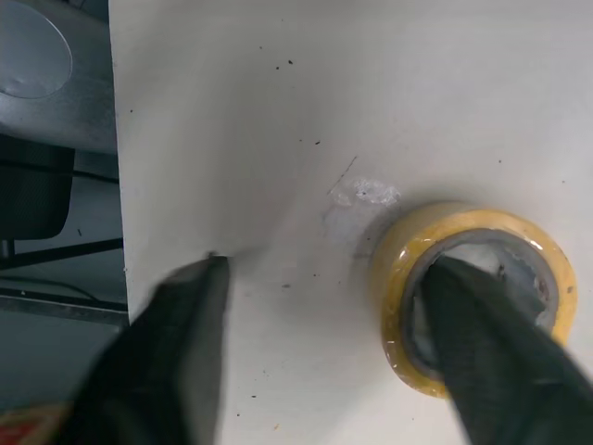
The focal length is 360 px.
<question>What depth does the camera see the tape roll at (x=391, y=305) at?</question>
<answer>3.5 in</answer>
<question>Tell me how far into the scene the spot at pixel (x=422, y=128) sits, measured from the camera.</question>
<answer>3.7 in</answer>
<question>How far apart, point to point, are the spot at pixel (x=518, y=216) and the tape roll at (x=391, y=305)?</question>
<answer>1.5 in</answer>
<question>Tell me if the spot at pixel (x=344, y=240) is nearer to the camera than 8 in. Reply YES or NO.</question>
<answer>YES</answer>
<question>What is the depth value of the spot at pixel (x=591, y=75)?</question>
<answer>3.6 in</answer>
